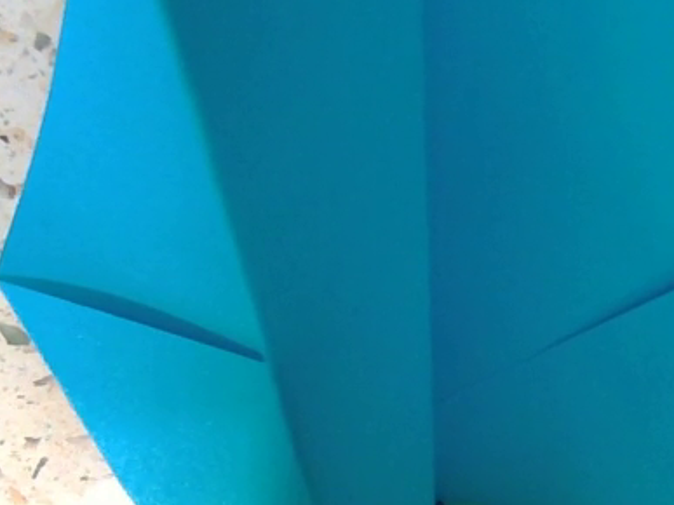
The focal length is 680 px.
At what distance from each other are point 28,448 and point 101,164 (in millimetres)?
41

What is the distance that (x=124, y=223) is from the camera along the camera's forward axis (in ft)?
0.288

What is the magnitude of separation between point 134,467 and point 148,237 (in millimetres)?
31

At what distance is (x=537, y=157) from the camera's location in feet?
0.261

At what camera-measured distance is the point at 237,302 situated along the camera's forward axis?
0.287ft

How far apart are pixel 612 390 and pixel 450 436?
2.1cm

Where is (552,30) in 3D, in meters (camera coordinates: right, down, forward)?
(0.025, -0.025, 0.077)

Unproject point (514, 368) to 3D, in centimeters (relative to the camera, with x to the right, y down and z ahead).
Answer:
(2.2, 1.5, 8.3)

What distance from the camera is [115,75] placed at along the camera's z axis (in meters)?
0.086

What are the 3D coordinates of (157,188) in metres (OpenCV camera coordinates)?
(-0.022, -0.008, 0.087)

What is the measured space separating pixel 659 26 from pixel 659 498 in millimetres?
59

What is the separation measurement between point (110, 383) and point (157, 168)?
29 millimetres

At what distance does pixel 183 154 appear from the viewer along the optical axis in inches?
3.38

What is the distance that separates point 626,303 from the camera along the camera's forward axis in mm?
81

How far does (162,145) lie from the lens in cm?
8.6

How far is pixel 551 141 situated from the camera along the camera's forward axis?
0.259ft

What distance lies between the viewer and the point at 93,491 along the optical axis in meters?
0.096
